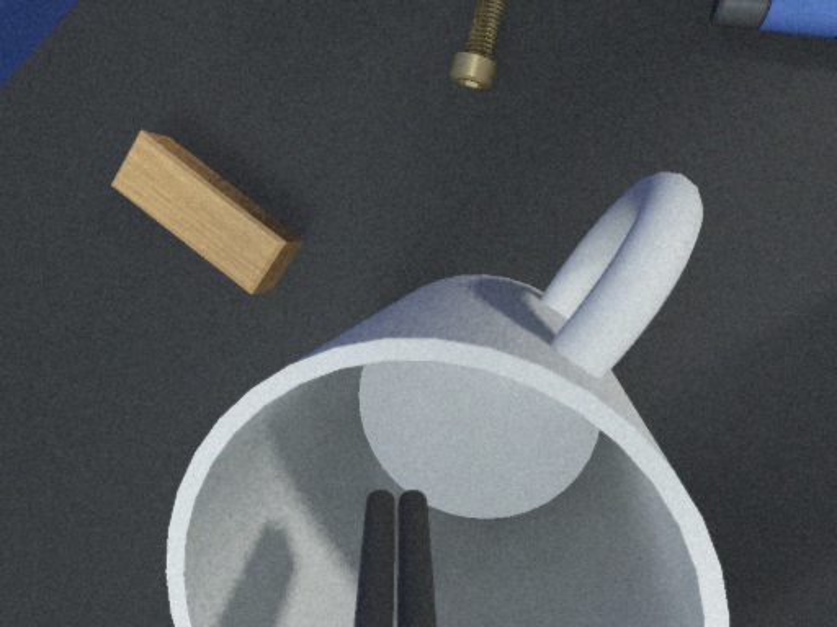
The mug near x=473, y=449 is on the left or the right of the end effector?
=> From what I can see, right.
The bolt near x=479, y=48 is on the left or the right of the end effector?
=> From what I can see, right.
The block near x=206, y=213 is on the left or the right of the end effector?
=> From what I can see, left.
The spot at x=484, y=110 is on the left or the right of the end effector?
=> From what I can see, right.
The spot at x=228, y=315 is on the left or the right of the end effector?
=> From what I can see, left.
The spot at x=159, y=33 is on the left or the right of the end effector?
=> From what I can see, left.
